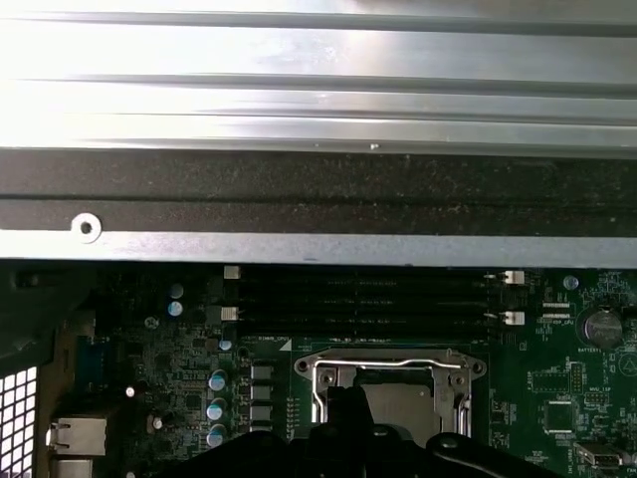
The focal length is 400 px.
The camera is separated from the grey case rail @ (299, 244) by 7 centimeters.
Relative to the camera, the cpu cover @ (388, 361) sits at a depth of 21 centimeters.
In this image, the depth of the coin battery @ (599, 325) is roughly 21 centimeters.
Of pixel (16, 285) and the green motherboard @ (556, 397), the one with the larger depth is the green motherboard @ (556, 397).
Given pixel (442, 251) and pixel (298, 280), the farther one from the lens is pixel (298, 280).
